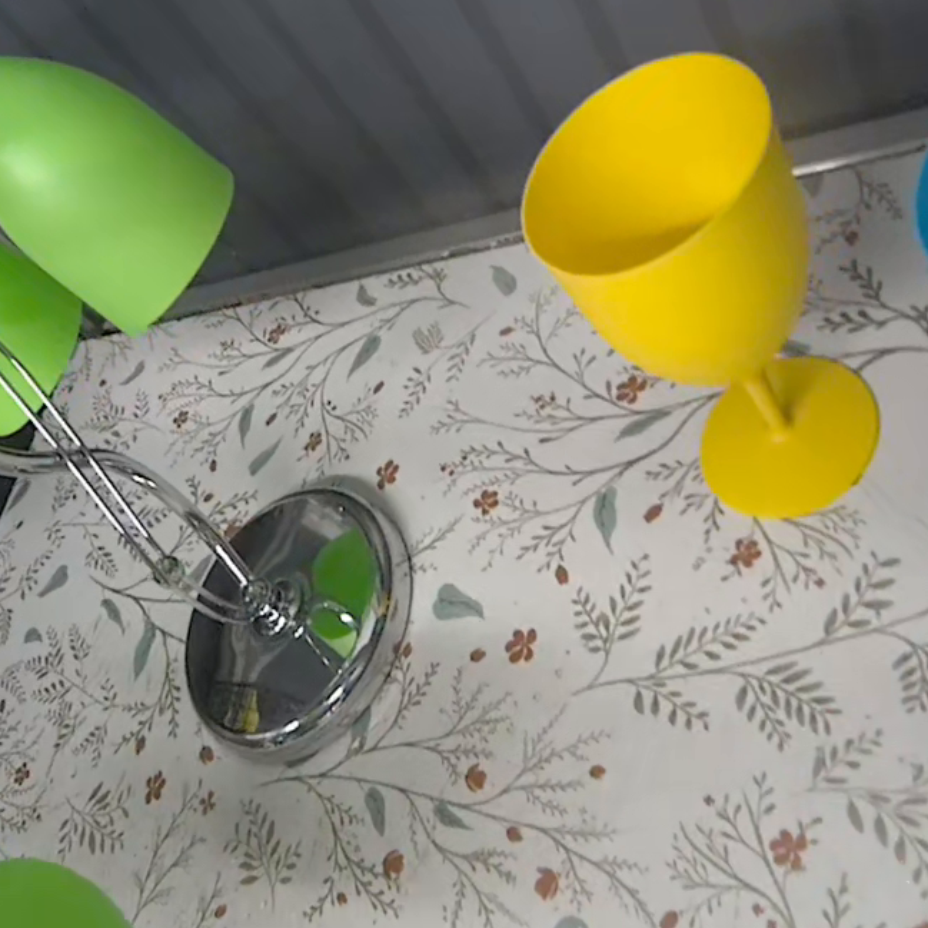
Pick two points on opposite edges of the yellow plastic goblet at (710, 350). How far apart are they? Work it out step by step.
Real span ≈ 18.5 cm
Edge pixels: (616, 79), (769, 518)
Span in the image = √((769 − 616)² + (518 − 79)²) = 465 px
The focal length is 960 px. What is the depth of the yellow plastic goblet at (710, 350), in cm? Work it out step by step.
Distance from the camera = focal length × real span ÷ span in the image = 960 × 18.5 ÷ 465 = 38.2 cm
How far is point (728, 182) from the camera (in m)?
0.35
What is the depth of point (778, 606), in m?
0.39
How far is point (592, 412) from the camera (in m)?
0.49
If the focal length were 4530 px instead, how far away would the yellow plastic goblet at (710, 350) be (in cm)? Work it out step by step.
Distance from the camera = focal length × real span ÷ span in the image = 4530 × 18.5 ÷ 465 = 180.2 cm
